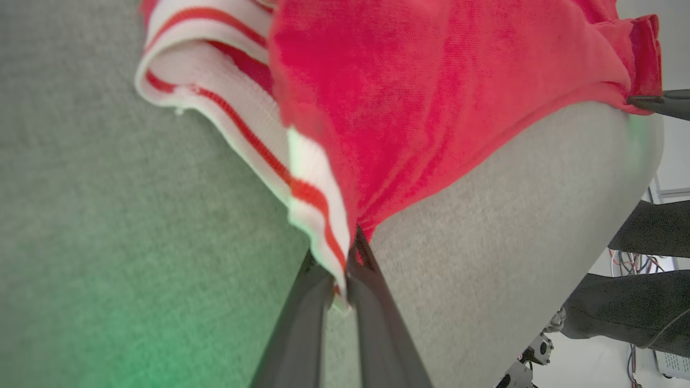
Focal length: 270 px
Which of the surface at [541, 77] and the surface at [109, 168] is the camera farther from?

The surface at [541, 77].

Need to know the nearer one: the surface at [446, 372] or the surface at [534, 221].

The surface at [446, 372].

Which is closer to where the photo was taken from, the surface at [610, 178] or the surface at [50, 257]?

The surface at [50, 257].

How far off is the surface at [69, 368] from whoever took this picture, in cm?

7.9 centimetres.

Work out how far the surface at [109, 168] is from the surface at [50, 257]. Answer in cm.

3.3 centimetres.

